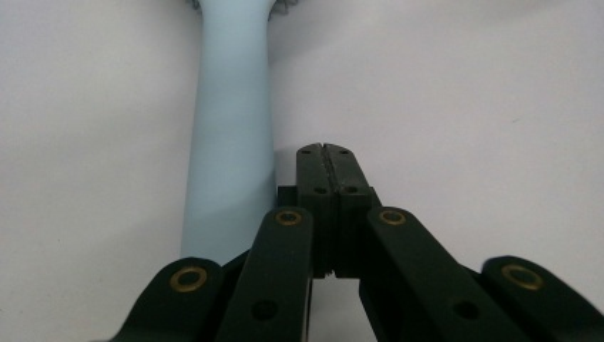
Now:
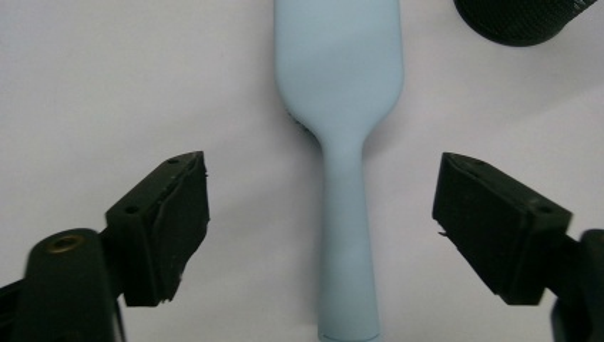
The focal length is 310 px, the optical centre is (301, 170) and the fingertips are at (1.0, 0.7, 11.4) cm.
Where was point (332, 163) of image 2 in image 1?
[212, 28]
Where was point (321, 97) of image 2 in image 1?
out of view
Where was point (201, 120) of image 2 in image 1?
out of view
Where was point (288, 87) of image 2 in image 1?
out of view
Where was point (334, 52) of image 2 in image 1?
out of view
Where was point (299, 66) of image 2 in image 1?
out of view
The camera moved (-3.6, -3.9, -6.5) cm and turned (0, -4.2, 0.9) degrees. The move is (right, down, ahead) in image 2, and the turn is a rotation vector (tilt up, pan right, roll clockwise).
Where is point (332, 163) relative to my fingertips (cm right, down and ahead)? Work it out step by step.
Same point in image 1: (212, 28)
Lens distortion: small
With the camera's turn undone = (212, 28) rotated by (0, 4.2, -0.9) degrees = (234, 32)
Disparity in y = 32 - 163 = -131 px
Pixels from centre = 32 - 170 = -138 px
Depth = (focal length * move down - pixels from centre * move ahead) / disparity = (310 * (-3.9) - (-138) * (-6.5)) / (-131) = (-1209 - 897) / (-131) = -2106 / (-131) = 16.1 cm
Right of the camera = (x - centre x) * depth / focal length = (332 - 301) * 16.1 / 310 = 1.6 cm
Down from the camera = (y - centre y) * depth / focal length = (163 - 170) * 16.1 / 310 = -0.4 cm
From the fingertips = (right, down, depth) - fingertips = (1.6, -0.4, 16.1) - (1.0, 0.7, 11.4) = (0.6, -1.1, 4.7) cm
Between the fingers? no
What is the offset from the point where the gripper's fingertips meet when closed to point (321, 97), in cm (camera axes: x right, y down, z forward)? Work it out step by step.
Same point in image 1: out of view, so can't triangulate
Depth ≈ 16.4 cm
Right of the camera = (x - centre x) * depth / focal length = (321 - 301) * 16.4 / 310 = 1.1 cm
Down from the camera = (y - centre y) * depth / focal length = (97 - 170) * 16.4 / 310 = -3.9 cm
From the fingertips = (right, down, depth) - fingertips = (1.1, -3.9, 16.4) - (1.0, 0.7, 11.4) = (0.1, -4.6, 5.0) cm
Between the fingers? no
